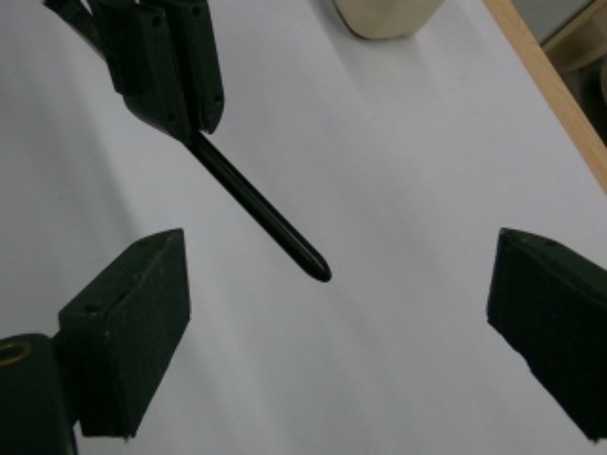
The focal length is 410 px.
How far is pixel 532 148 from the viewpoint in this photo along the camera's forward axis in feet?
1.227

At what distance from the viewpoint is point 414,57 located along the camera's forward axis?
1.174 feet

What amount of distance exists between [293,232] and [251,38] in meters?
0.216

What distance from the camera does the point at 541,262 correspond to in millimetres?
80

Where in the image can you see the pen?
(257,203)

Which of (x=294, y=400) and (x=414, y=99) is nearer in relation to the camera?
(x=294, y=400)

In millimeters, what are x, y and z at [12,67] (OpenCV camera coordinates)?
(-159, -88, 223)

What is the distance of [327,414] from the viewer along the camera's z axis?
218 mm

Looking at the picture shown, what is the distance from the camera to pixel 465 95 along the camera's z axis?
1.201 ft

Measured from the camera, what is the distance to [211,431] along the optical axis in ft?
0.637

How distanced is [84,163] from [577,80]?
2.020 m

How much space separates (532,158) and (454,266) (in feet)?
0.512

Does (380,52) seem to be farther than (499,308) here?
Yes

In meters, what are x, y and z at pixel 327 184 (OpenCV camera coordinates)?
(0.016, -0.028, 0.272)

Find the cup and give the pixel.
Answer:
(386, 14)

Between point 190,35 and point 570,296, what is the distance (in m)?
0.116

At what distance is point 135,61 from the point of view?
0.384 ft

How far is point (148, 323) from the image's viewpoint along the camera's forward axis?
0.256ft
